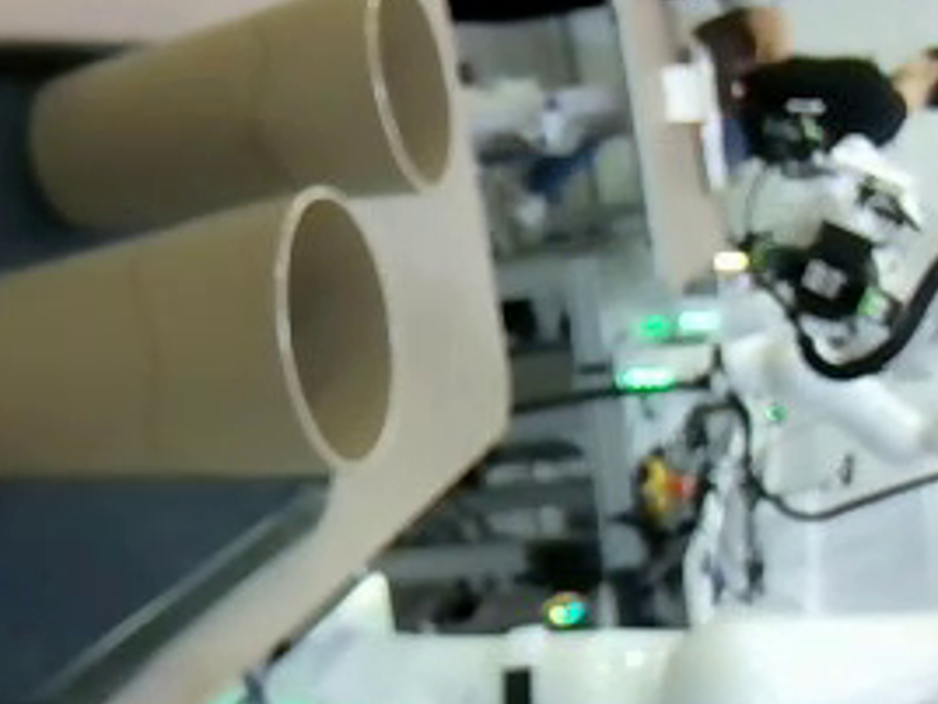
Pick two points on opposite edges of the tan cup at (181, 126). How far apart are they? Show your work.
Actual size: about 17.0 cm
Edge pixels: (34, 156), (446, 73)
Size in pixels = sqrt((446 - 34)^2 + (156 - 73)^2) = 420 px
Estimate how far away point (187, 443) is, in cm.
37.3
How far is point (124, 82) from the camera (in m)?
0.478
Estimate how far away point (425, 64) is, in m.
0.502
